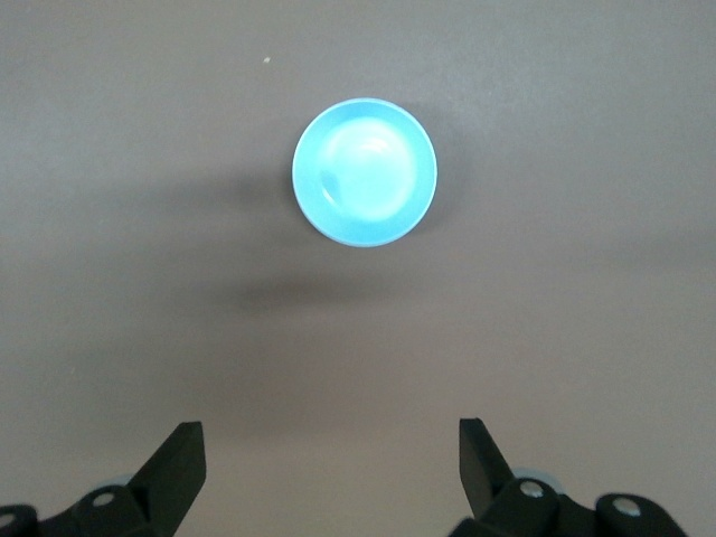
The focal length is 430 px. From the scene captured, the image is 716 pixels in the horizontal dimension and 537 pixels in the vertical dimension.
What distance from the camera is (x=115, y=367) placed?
0.461 meters

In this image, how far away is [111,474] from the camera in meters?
0.498

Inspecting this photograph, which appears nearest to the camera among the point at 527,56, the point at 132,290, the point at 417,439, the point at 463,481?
the point at 463,481

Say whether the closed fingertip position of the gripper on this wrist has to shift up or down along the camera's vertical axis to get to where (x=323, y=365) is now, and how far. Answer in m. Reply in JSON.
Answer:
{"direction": "down", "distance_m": 0.039}

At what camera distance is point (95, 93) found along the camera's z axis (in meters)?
0.384

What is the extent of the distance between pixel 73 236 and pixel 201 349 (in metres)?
0.167

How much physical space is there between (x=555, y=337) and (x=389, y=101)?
0.279 metres

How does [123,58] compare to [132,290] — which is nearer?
[123,58]

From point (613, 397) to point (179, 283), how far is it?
461mm

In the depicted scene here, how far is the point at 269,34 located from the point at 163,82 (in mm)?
103

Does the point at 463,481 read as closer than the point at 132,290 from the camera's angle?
Yes

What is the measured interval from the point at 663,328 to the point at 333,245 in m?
0.336

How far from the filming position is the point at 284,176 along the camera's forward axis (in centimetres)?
39.9

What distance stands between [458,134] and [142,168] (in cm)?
29.1

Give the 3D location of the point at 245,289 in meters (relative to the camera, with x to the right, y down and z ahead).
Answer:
(-0.115, 0.019, 0.431)

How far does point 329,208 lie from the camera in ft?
1.306

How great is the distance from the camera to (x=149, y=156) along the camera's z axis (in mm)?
398

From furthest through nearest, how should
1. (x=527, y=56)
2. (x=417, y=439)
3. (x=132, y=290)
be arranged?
(x=417, y=439)
(x=132, y=290)
(x=527, y=56)

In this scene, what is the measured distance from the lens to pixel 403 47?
0.365 metres

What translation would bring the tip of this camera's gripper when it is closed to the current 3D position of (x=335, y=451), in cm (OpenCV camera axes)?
(-1.8, 14.1, 31.4)

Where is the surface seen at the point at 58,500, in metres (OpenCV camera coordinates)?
(-0.354, 0.270, 0.503)

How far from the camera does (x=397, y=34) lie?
14.27 inches

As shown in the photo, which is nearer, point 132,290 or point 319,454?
point 132,290

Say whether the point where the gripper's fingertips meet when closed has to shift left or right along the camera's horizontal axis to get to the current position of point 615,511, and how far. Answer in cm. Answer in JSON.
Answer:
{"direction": "right", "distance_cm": 6.6}

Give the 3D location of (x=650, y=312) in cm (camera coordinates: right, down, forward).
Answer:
(28.4, 4.2, 42.0)

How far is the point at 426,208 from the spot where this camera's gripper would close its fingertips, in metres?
0.244

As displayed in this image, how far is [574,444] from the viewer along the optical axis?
465 mm
